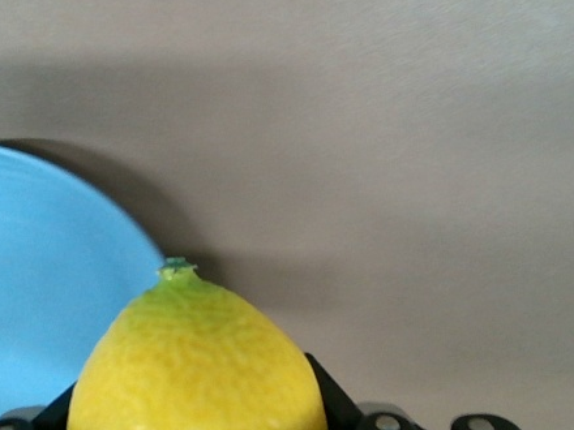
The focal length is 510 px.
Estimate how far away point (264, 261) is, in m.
0.236
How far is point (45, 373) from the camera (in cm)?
25.1
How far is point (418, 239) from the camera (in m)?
0.228
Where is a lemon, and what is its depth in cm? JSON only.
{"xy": [196, 398], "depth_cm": 9.4}
